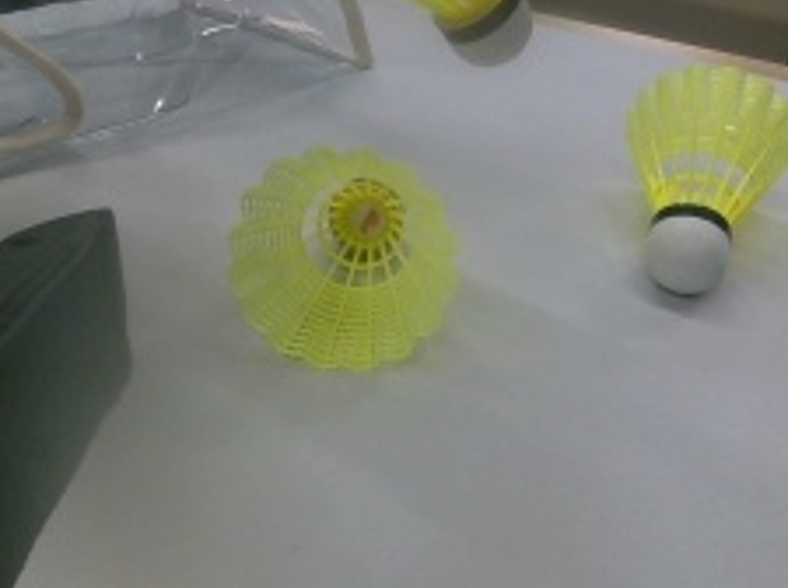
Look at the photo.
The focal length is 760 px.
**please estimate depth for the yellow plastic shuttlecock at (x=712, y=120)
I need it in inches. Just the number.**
10.9

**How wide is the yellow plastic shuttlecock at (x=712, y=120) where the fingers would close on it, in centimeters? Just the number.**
5.5

